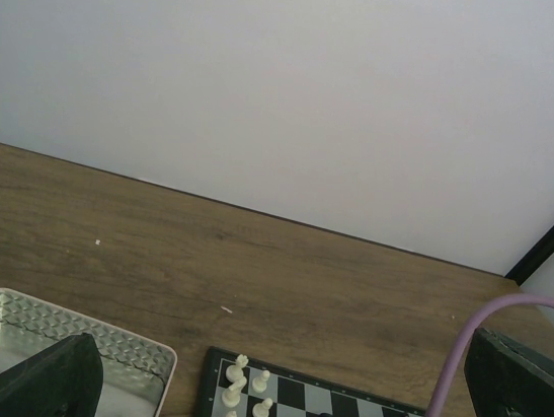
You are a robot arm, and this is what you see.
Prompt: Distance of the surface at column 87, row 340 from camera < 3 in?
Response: No

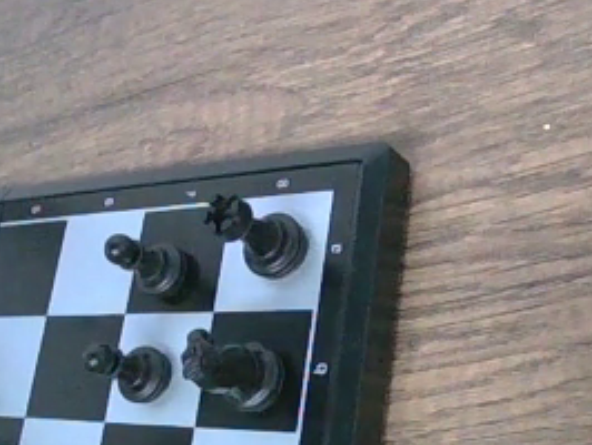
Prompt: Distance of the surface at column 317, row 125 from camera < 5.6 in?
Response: No

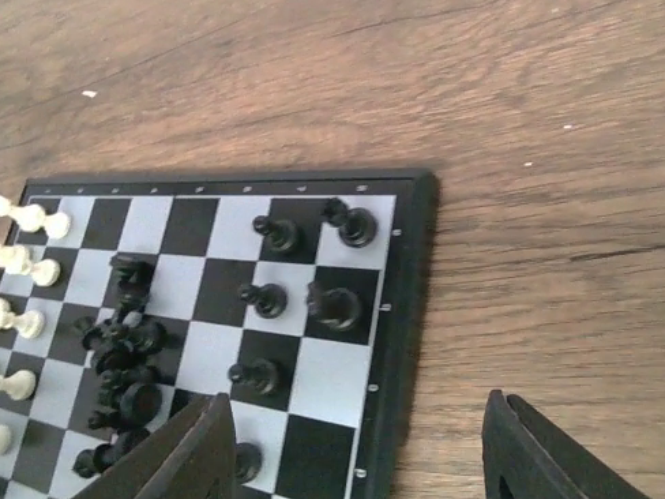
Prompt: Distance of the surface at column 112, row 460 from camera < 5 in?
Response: No

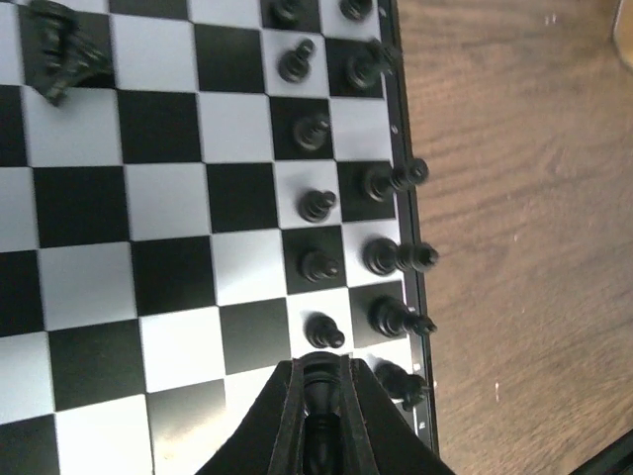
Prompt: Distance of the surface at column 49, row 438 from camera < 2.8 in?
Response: No

